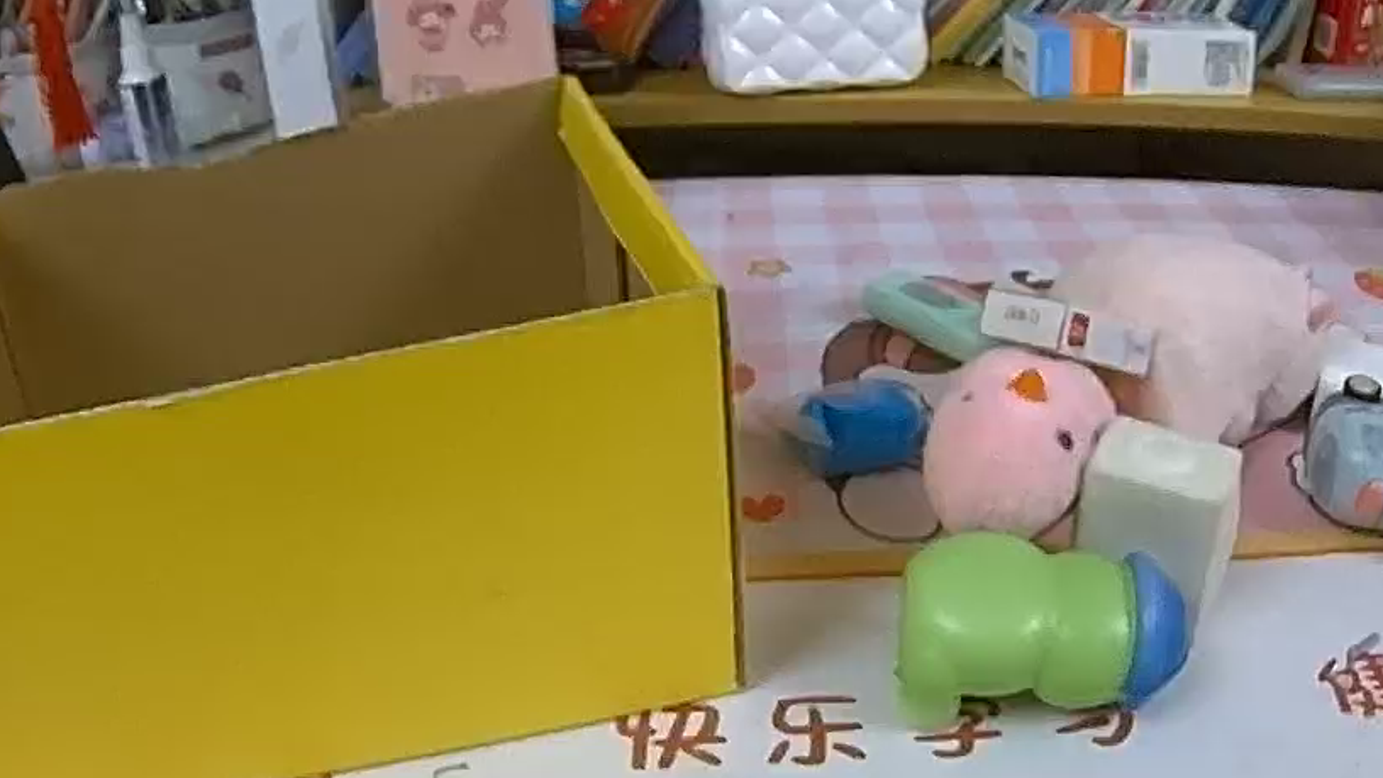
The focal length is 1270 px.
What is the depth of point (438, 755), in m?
0.33
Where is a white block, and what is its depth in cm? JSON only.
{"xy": [1161, 500], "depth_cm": 32.3}
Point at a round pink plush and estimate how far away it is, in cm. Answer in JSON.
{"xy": [1010, 439], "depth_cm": 32.8}
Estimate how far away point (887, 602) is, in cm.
36.8
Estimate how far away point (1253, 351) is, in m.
0.39
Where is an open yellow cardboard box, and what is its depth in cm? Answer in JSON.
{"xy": [258, 534], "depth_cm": 27.7}
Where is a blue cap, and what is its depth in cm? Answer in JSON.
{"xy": [1155, 629], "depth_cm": 29.9}
